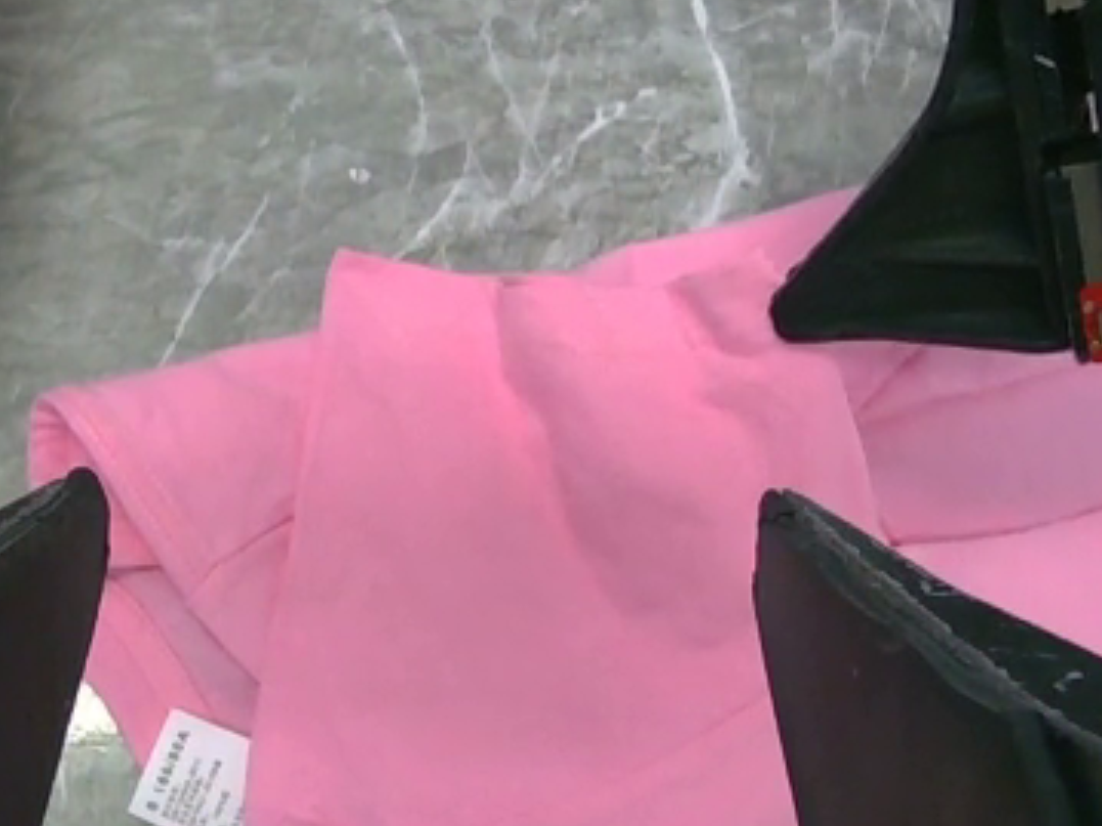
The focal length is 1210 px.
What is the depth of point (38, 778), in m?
0.128
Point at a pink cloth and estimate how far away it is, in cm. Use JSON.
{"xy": [434, 538], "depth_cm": 36.8}
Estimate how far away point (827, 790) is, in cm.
11.9
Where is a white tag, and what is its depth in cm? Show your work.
Position in the image: (188, 793)
Edge pixels: (148, 760), (244, 799)
Size in pixels = √((244 − 148)² + (799 − 760)²) = 104 px
Real size ≈ 2.9 cm
Depth = focal length × real size ÷ size in pixels = 1210 × 2.9 ÷ 104 = 33.7 cm
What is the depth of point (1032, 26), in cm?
25.5
